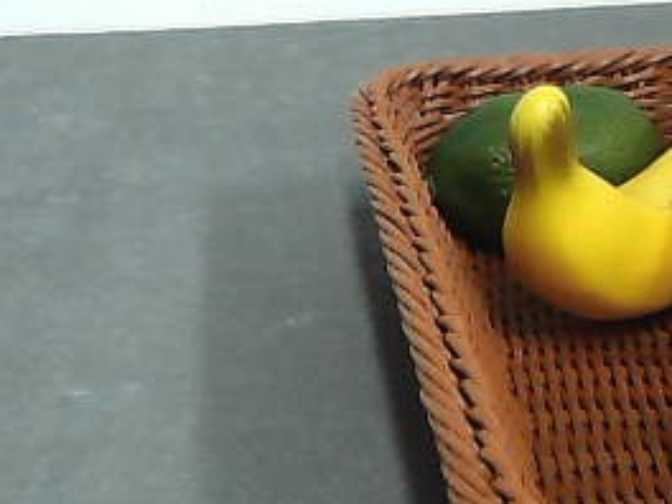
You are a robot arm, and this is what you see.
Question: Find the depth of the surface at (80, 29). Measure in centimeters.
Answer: 71.8 centimeters

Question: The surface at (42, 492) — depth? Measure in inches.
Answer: 12.7 inches

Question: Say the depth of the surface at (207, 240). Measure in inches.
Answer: 18.4 inches

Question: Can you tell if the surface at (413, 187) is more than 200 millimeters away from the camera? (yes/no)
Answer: Yes

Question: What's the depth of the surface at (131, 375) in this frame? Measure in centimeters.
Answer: 37.8 centimeters

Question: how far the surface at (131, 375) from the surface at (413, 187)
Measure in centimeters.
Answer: 11.1 centimeters

